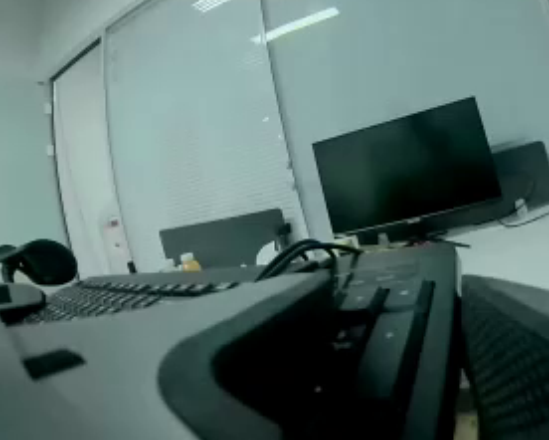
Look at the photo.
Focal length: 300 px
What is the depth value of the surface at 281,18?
The camera is 1235mm from the surface at 281,18.
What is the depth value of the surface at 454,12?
The camera is 837mm from the surface at 454,12.
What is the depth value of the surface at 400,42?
The camera is 983mm from the surface at 400,42.
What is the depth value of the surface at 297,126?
The camera is 1296mm from the surface at 297,126.
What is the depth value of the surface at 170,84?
The camera is 1662mm from the surface at 170,84.
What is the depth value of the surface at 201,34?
The camera is 1493mm from the surface at 201,34.
